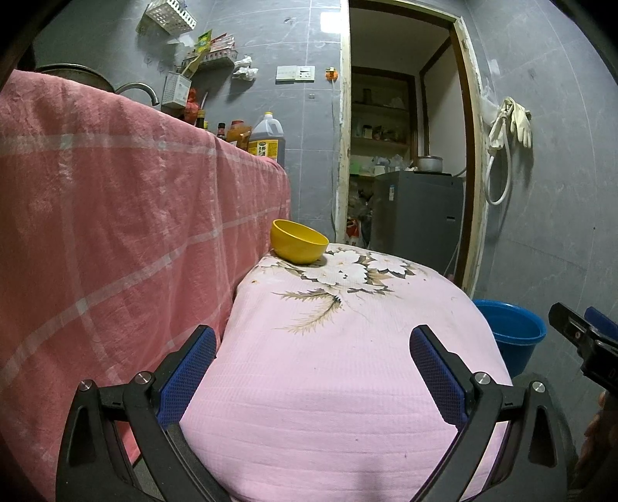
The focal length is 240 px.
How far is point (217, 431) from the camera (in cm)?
14.3
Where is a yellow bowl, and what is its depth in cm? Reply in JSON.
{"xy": [297, 243], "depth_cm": 48.9}
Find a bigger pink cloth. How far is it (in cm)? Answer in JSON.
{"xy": [134, 220], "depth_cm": 14.5}
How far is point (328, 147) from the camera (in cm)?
91.4
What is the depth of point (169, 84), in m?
0.653
